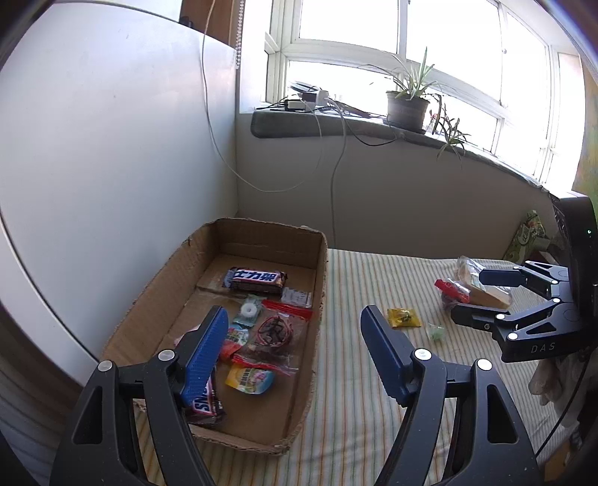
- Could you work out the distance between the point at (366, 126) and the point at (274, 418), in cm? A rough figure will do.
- 66cm
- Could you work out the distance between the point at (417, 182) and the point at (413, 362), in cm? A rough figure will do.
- 69cm
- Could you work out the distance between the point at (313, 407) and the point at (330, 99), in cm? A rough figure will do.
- 70cm
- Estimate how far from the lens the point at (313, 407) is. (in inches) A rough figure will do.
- 7in
